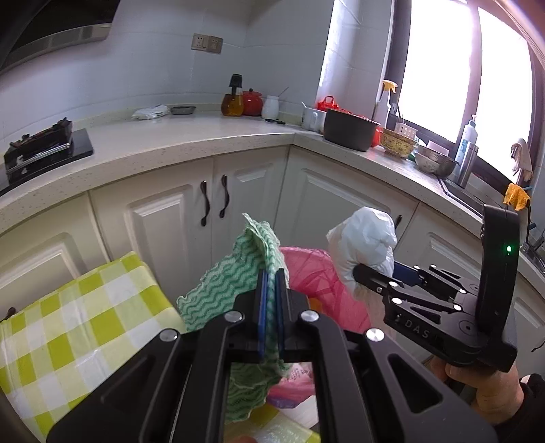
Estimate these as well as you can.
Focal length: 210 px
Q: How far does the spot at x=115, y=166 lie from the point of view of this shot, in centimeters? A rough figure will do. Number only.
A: 26
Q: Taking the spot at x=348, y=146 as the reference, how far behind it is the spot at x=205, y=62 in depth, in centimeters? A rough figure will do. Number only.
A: 20
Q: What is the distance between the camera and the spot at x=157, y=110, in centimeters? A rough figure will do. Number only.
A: 63
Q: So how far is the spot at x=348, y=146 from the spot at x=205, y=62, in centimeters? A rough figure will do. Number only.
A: 81
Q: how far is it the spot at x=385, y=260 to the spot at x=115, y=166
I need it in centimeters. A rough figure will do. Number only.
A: 39
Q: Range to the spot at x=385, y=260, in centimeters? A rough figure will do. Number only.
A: 18
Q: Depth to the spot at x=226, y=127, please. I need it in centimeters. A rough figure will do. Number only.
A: 54
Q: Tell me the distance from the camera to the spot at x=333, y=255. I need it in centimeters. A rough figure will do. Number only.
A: 21
